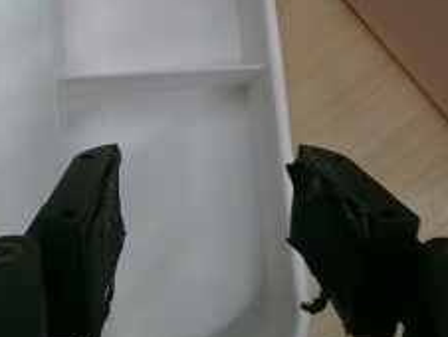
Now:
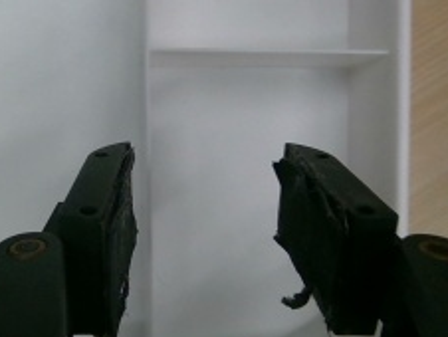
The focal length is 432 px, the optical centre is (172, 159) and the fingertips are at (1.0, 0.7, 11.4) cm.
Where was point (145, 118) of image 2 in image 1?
[64, 141]
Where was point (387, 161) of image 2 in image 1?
[276, 166]
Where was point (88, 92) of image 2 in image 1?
[14, 122]
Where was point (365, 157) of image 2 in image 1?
[264, 162]
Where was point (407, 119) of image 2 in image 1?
[287, 126]
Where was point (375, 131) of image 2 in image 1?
[267, 137]
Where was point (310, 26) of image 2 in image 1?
[205, 50]
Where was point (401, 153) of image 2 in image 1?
[285, 153]
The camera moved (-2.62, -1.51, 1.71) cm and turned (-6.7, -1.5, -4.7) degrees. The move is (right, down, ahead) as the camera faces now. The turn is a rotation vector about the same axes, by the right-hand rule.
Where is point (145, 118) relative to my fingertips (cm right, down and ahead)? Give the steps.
In image 1: (64, 141)
Lens distortion: small
With the camera's turn undone = (64, 141) rotated by (6.7, 1.5, 4.7) degrees = (79, 82)
Parallax in x = 79 - 145 = -66 px
Pixels from centre = 79 - 172 = -93 px
Depth = (focal length * move right - pixels from centre * move ahead) / parallax = (432 * (-2.62) - (-93) * 1.71) / (-66) = (-1131.84 - (-159.03)) / (-66) = -972.81 / (-66) = 14.7 cm
Right of the camera = (x - centre x) * depth / focal length = (145 - 172) * 14.7 / 432 = -0.9 cm
Down from the camera = (y - centre y) * depth / focal length = (118 - 159) * 14.7 / 432 = -1.4 cm
From the fingertips = (right, down, depth) - fingertips = (-0.9, -1.4, 14.7) - (1.0, 0.7, 11.4) = (-1.9, -2.1, 3.3) cm
Between the fingers? no
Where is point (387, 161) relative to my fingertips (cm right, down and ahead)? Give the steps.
In image 1: (276, 166)
Lens distortion: small
With the camera's turn undone = (276, 166) rotated by (6.7, 1.5, 4.7) degrees = (290, 124)
Parallax in x = 290 - 387 = -97 px
Pixels from centre = 290 - 172 = 118 px
Depth = (focal length * move right - pixels from centre * move ahead) / parallax = (432 * (-2.62) - 118 * 1.71) / (-97) = (-1131.84 - 201.78) / (-97) = -1333.62 / (-97) = 13.7 cm
Right of the camera = (x - centre x) * depth / focal length = (387 - 172) * 13.7 / 432 = 6.8 cm
Down from the camera = (y - centre y) * depth / focal length = (161 - 159) * 13.7 / 432 = 0.1 cm
From the fingertips = (right, down, depth) - fingertips = (6.8, 0.1, 13.7) - (1.0, 0.7, 11.4) = (5.8, -0.6, 2.3) cm
Between the fingers? no
